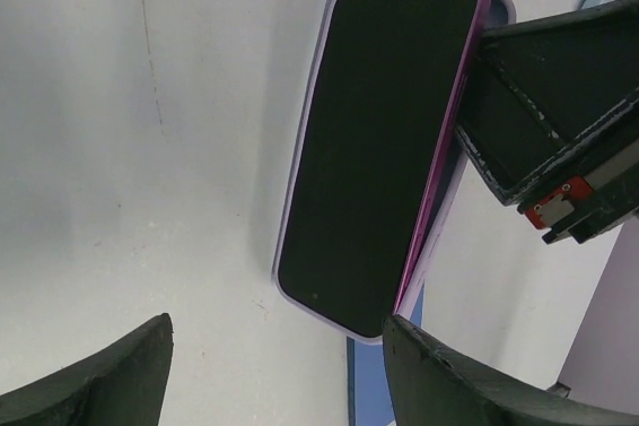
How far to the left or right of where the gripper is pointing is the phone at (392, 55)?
Right by 4.5 cm
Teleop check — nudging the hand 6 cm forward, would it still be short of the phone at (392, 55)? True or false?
True
